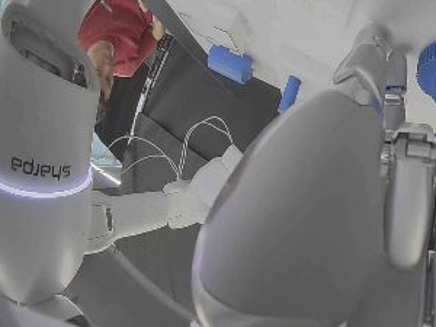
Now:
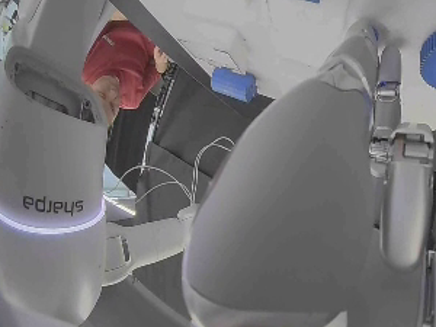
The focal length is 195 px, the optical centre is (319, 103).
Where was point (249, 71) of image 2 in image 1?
[247, 54]
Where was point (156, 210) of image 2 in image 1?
[141, 181]
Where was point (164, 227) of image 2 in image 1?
[149, 200]
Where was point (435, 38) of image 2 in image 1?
[434, 47]
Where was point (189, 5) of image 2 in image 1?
out of view
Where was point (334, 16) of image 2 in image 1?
[339, 12]
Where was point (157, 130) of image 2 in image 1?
[148, 101]
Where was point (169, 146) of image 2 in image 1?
[159, 118]
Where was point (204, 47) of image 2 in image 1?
[204, 24]
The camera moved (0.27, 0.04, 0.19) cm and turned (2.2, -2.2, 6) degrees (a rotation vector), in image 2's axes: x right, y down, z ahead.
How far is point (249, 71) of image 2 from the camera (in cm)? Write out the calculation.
Match in image 1: (247, 54)
Lens distortion: too large to triangulate
Depth by eye ≈ 25.6 cm
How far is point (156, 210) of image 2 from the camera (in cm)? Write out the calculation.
Match in image 1: (141, 181)
Lens distortion: too large to triangulate
Depth by eye ≈ 101.0 cm
